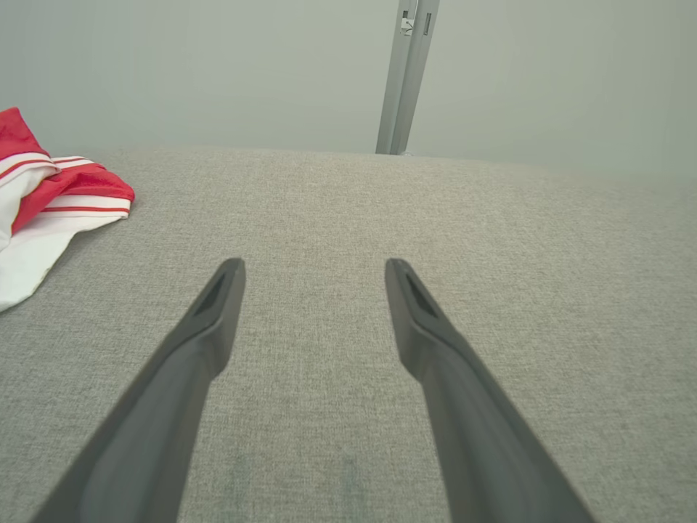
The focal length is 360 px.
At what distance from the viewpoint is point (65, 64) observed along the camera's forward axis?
566 mm

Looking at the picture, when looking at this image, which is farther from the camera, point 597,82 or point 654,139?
point 654,139

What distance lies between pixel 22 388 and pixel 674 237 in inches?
19.62

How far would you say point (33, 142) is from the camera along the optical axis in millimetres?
250

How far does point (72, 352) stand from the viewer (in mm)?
173

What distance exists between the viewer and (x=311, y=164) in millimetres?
382

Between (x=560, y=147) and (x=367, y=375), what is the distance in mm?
823

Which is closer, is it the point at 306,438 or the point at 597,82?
the point at 306,438

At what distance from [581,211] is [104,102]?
0.78 m

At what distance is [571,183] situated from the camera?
41.9 cm

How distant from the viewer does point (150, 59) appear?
1.926 feet

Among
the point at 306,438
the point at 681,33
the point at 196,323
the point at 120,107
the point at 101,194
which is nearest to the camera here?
the point at 196,323

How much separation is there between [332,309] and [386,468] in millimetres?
90

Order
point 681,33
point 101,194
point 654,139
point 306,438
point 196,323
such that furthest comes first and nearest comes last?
point 654,139, point 681,33, point 101,194, point 306,438, point 196,323

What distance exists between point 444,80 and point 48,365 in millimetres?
750

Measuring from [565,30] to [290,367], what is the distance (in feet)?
2.61

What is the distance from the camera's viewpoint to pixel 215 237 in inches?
10.11

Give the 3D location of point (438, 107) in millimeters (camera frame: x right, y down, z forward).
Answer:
(181, -312, 729)

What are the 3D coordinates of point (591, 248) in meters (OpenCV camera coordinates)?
(0.193, -0.011, 0.303)

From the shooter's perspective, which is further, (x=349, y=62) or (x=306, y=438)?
(x=349, y=62)

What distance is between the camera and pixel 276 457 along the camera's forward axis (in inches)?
6.15

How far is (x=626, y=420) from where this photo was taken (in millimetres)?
193

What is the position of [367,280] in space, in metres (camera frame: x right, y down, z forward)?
(0.012, 0.013, 0.241)
